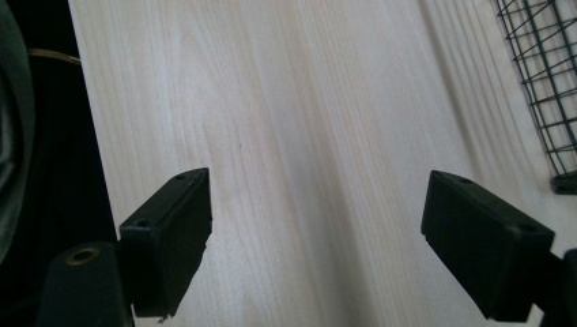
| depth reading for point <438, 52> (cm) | 16.5 |
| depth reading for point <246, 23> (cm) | 17.5 |
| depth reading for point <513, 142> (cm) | 15.8 |
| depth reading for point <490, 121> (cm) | 16.0 |
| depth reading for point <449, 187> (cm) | 8.5 |
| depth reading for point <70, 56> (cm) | 29.8 |
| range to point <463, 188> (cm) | 8.1 |
